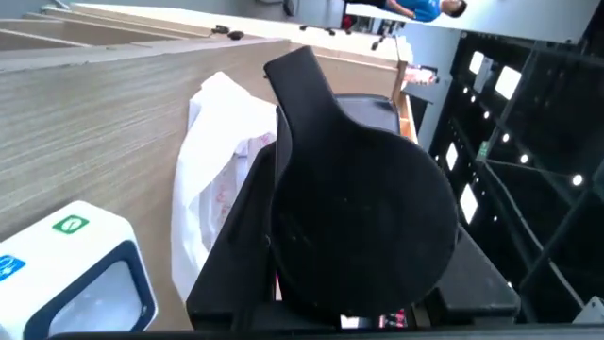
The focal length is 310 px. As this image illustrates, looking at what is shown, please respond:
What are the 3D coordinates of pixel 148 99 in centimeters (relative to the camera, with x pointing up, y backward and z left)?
(6.9, -31.5, 15.6)

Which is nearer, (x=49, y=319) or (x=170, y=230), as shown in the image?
(x=49, y=319)

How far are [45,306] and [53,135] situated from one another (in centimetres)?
12.1

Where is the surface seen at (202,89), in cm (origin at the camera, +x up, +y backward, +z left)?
(10.2, -39.9, 12.7)

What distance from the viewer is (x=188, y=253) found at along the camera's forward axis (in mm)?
339

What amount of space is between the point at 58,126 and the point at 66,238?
8.4 centimetres

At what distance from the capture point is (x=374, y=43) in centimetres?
77.9

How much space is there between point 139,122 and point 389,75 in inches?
21.43

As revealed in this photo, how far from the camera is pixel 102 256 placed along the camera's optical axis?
218 millimetres

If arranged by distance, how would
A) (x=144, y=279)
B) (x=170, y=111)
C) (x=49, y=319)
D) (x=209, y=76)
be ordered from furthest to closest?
(x=209, y=76) > (x=170, y=111) > (x=144, y=279) > (x=49, y=319)

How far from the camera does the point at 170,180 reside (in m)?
0.384

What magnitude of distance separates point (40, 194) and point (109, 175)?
0.207ft

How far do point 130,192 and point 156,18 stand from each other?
2.110 ft

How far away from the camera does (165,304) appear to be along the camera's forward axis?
0.442 m

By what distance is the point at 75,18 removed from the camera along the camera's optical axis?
2.696 feet

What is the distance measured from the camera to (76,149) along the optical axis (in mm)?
249

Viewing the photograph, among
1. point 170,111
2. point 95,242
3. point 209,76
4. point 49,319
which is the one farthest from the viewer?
point 209,76

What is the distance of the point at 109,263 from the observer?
224 mm

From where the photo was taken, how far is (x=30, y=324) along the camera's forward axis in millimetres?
176

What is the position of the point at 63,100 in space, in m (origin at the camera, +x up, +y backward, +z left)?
(0.050, -0.229, 0.178)

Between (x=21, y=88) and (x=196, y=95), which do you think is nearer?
(x=21, y=88)

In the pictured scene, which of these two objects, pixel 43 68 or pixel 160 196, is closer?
pixel 43 68

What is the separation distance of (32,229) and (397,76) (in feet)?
2.193
